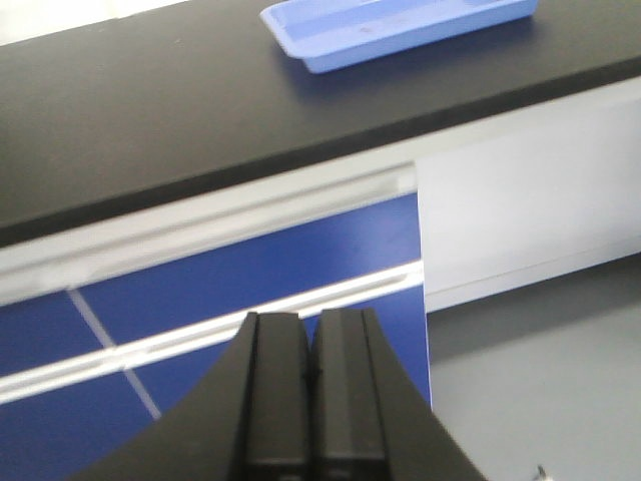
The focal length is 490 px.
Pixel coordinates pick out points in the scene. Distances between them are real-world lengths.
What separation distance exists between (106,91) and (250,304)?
34.1 centimetres

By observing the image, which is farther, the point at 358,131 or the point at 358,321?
the point at 358,131

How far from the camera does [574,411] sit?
3.393 ft

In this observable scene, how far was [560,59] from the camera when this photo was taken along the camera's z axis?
486 millimetres

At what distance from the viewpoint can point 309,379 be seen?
9.6cm

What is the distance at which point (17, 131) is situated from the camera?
594mm

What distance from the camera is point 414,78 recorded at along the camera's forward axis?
0.510m

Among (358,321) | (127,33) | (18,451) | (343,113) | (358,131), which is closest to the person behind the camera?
(358,321)

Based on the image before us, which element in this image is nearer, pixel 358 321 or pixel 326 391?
pixel 326 391

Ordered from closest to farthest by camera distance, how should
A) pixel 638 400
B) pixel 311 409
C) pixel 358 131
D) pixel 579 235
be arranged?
pixel 311 409 → pixel 358 131 → pixel 638 400 → pixel 579 235

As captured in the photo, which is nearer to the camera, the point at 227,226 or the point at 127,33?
the point at 227,226

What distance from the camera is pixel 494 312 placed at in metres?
1.261

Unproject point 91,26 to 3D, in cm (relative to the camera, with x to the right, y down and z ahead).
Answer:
(-42.4, -37.1, 95.3)

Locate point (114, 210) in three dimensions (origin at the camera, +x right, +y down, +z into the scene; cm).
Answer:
(-17.8, -0.7, 44.6)

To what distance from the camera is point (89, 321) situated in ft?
1.782

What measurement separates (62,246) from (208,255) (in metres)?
0.139

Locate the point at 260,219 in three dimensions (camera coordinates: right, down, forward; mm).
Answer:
(-52, 1, 508)

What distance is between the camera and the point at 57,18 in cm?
98.1

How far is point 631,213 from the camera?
124.1cm

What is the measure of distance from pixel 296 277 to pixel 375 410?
489mm

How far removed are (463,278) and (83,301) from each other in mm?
968

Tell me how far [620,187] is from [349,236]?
3.096 ft

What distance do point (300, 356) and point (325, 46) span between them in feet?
1.907
